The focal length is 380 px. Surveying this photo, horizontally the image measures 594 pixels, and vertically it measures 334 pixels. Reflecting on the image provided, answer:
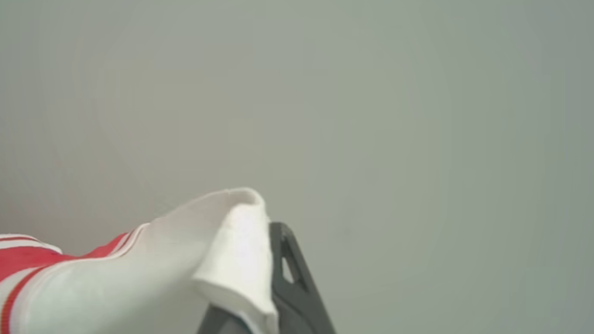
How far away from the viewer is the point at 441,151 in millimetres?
320

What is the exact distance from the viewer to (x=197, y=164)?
0.319 metres

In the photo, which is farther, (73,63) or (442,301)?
(442,301)

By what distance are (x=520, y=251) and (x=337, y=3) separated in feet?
0.822

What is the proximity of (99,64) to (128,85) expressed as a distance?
29mm

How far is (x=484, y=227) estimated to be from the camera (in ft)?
1.077

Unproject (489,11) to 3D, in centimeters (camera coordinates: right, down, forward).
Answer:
(14.3, -11.6, 30.8)

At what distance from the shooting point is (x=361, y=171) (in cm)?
32.1

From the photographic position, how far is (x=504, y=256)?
1.087 ft

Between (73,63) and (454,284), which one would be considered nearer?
(73,63)

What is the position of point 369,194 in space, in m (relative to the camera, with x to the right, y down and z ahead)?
(0.059, 0.023, 0.324)

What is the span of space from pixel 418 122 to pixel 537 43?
103 mm

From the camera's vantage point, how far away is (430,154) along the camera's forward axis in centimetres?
32.0

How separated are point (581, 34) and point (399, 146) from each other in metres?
0.155

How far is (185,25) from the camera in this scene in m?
0.301

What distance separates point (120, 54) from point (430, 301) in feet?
1.097

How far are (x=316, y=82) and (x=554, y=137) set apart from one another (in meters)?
0.190

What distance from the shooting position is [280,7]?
30.4 cm

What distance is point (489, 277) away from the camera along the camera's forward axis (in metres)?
0.331

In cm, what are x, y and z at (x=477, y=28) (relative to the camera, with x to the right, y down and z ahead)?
(13.4, -10.4, 31.0)
